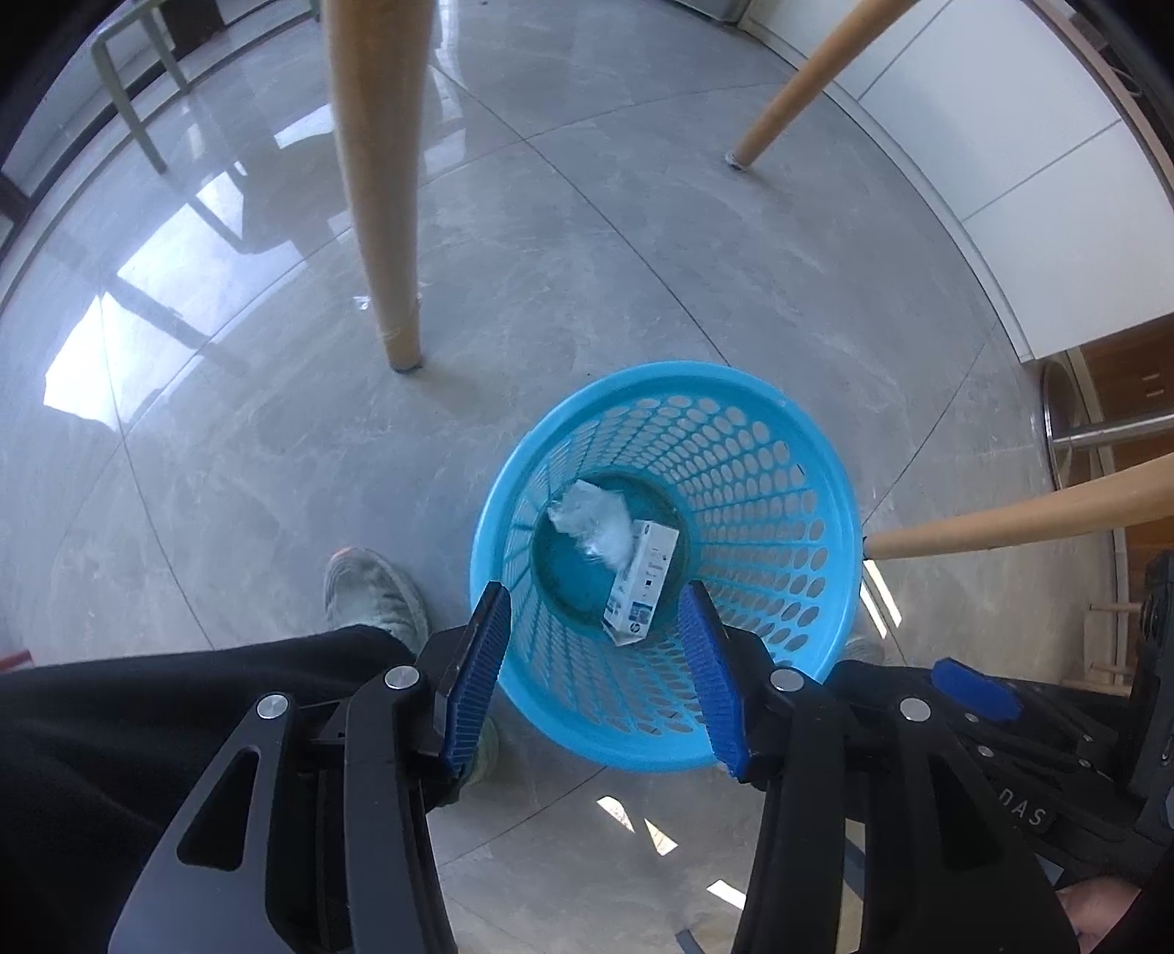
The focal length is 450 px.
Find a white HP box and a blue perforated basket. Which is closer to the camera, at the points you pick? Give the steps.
White HP box: at (644, 584), depth ≈ 43.9 cm
Blue perforated basket: at (800, 470), depth ≈ 31.7 cm
Depths: 31.7 < 43.9
Answer: blue perforated basket
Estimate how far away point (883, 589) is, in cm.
58.1
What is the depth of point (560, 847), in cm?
46.4
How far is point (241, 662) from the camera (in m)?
0.205
